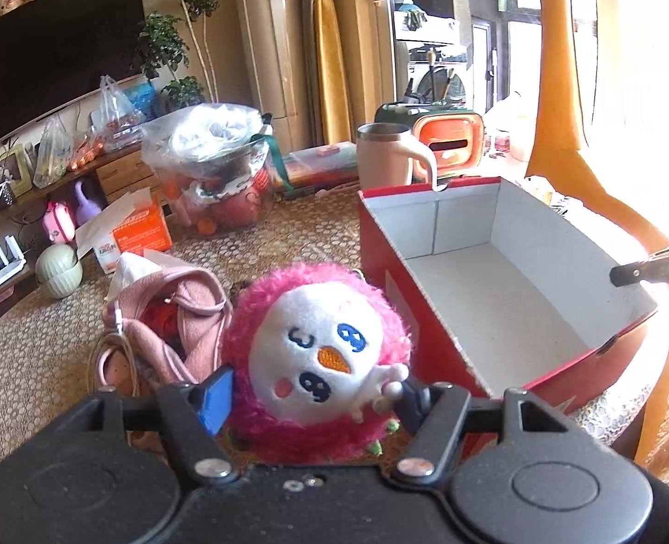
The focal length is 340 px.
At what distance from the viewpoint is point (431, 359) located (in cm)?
24.2

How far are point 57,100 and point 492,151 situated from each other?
9.497ft

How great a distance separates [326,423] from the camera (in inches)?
4.63

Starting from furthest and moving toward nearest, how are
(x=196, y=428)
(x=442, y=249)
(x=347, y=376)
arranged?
(x=442, y=249) → (x=347, y=376) → (x=196, y=428)

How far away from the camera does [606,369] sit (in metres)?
0.215

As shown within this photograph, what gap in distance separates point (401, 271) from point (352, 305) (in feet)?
0.491

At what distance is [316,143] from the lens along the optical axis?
176.0 centimetres

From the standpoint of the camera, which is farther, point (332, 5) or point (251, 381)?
point (332, 5)

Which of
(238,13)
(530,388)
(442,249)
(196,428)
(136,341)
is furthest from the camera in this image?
(238,13)

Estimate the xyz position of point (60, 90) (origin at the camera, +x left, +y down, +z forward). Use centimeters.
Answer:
(133.1, -93.0, 111.5)

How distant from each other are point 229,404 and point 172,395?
0.106ft

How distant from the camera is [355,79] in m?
1.571

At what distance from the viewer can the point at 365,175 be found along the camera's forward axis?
0.546 meters

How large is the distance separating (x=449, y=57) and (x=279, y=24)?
1.073 m

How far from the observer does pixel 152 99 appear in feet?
4.885

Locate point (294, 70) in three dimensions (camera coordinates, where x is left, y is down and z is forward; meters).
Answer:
(0.192, -1.034, 1.542)

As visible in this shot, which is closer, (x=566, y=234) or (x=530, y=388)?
(x=530, y=388)

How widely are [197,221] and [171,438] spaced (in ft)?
1.707

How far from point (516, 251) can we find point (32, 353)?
2.303 feet

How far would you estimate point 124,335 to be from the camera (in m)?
0.296

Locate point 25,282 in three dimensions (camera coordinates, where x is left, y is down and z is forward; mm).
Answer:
(1584, 31, 1236)

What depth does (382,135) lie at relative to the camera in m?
0.489

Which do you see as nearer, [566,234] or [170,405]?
[170,405]
